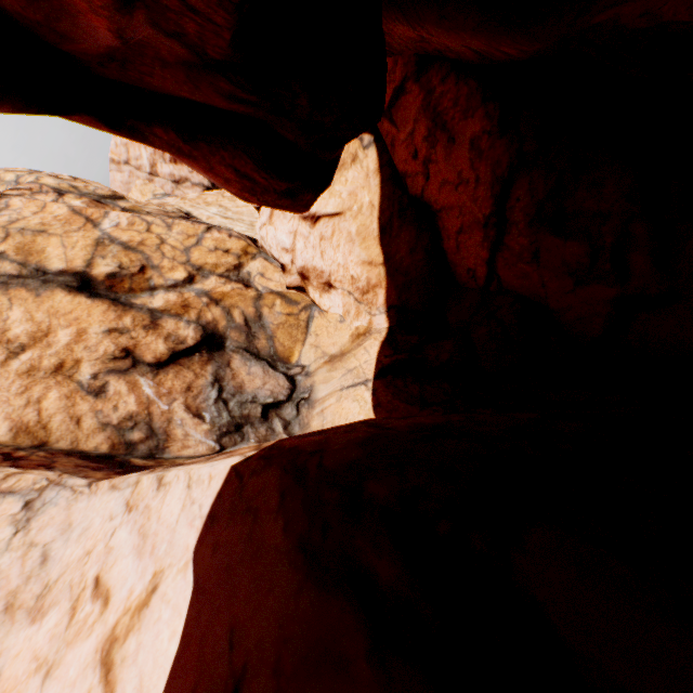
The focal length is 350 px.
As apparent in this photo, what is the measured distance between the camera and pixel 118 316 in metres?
13.5

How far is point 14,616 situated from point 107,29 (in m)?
8.55

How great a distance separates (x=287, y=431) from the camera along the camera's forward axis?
13836 millimetres

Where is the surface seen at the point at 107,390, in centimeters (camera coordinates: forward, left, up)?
(1230, 847, -156)

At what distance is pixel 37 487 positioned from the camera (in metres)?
8.02

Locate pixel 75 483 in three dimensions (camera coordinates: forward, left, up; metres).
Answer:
(8.12, 6.36, -3.21)

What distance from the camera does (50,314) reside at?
12.7 meters

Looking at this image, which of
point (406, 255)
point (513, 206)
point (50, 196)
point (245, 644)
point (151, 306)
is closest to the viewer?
point (245, 644)

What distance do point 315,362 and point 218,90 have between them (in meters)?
12.0

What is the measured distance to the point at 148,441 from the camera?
12.0m

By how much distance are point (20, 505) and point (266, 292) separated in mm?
10815

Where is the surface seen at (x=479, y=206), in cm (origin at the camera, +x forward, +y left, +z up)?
(1077, -412, 436)

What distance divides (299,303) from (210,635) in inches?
533

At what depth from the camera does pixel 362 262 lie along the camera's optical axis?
1384 centimetres

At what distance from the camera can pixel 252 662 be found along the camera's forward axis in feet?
10.9

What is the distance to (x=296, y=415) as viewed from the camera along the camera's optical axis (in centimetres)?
1434

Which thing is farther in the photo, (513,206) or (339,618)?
(513,206)

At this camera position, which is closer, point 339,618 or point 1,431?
point 339,618

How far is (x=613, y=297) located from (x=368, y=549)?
926 centimetres

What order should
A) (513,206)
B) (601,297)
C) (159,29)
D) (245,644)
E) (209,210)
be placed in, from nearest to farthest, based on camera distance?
(159,29) < (245,644) < (601,297) < (513,206) < (209,210)

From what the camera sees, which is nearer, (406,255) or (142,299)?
(406,255)

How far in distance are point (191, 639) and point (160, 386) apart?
10809 mm

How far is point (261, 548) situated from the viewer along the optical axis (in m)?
4.02
